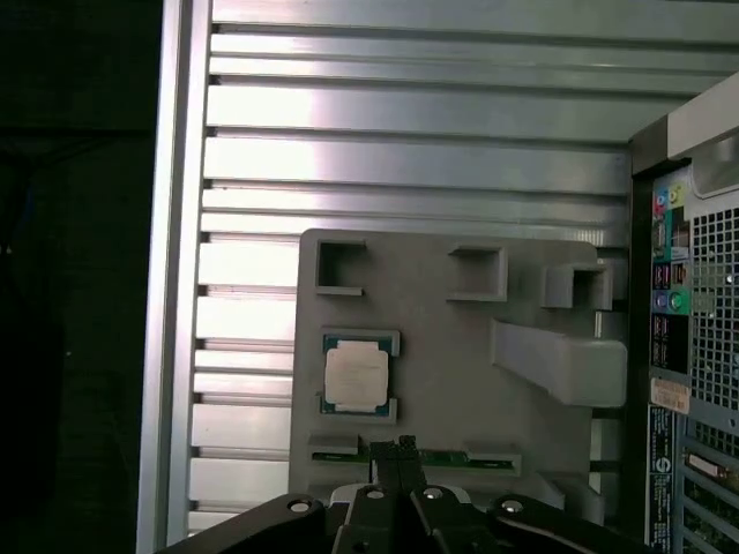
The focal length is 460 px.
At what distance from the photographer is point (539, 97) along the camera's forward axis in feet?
1.129

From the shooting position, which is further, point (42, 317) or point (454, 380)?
point (42, 317)

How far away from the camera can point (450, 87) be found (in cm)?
34.5

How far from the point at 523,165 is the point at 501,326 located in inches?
4.87

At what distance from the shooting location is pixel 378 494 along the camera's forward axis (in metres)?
0.111

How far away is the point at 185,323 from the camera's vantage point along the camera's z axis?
340mm

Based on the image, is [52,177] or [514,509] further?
[52,177]

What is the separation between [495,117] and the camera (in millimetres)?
344

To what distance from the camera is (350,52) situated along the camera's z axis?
346 millimetres

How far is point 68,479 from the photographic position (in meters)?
1.185

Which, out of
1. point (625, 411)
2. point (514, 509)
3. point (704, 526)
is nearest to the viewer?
point (514, 509)

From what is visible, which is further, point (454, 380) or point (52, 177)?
point (52, 177)

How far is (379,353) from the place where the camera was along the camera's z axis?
0.318 m

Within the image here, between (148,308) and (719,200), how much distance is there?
0.380 m

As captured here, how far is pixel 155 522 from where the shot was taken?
33.4cm

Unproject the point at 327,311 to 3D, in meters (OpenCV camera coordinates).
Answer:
(-0.029, 0.021, 0.333)

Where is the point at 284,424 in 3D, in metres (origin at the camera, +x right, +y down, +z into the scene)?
(-0.061, 0.105, 0.337)

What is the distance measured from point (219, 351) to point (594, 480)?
29.3 centimetres

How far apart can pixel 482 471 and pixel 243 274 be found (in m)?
0.219

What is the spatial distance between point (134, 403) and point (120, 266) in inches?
14.19

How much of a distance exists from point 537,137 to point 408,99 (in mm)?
101

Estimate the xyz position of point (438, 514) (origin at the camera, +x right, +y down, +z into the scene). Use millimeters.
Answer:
(16, 52, 102)

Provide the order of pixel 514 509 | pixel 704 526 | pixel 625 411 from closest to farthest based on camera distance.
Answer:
pixel 514 509 < pixel 704 526 < pixel 625 411
